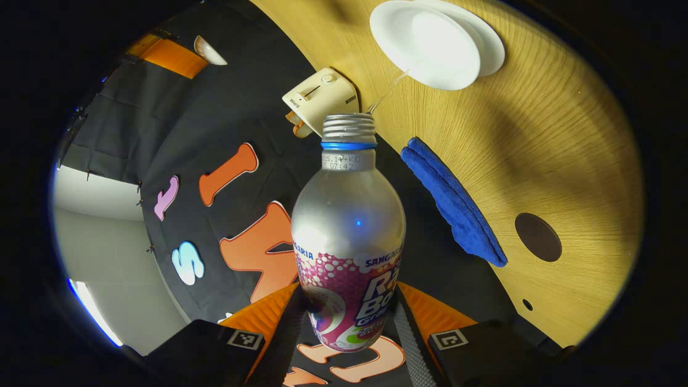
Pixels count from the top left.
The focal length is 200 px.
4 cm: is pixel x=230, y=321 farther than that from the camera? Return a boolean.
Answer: true
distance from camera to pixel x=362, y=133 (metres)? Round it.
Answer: approximately 0.08 m
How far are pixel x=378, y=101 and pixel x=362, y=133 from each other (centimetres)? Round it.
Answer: approximately 32 cm
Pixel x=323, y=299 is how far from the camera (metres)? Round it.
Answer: approximately 0.09 m
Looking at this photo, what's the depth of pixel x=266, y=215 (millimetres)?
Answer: approximately 551 mm
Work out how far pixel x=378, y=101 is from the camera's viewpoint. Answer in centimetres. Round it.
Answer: approximately 34 cm
